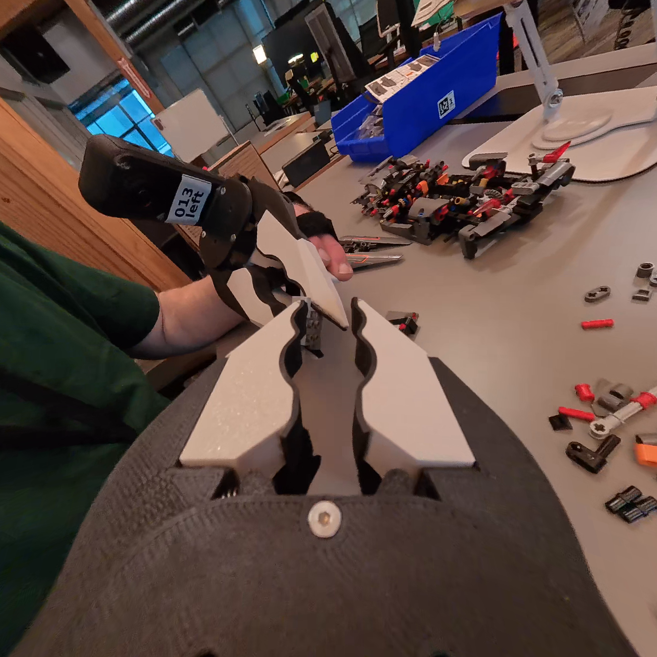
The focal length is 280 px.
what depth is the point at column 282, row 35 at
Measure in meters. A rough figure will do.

4.84

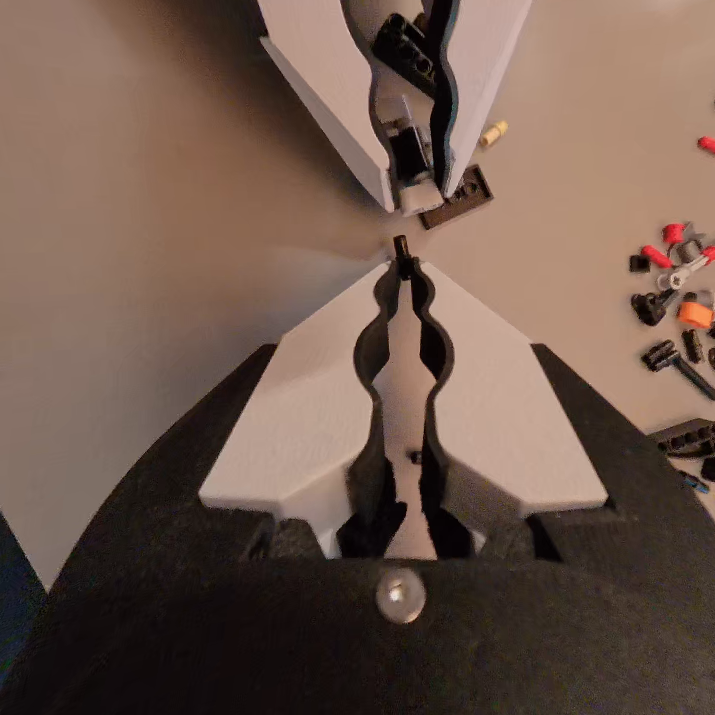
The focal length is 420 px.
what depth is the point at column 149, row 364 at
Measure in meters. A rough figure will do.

0.14

